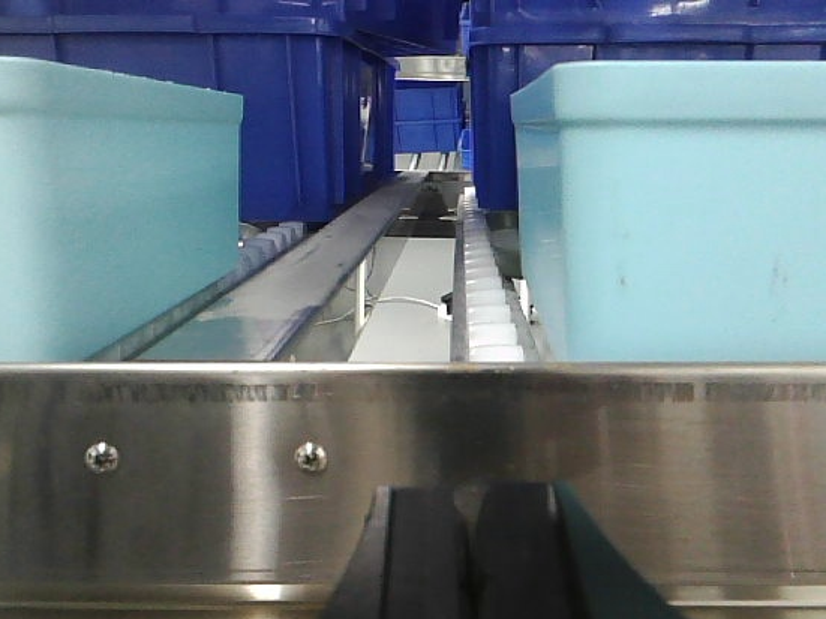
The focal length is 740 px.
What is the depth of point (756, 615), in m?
0.232
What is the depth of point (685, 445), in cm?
23.1
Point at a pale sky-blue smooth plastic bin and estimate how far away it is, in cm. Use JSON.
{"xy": [114, 176], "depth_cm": 31.1}
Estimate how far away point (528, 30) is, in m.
0.629
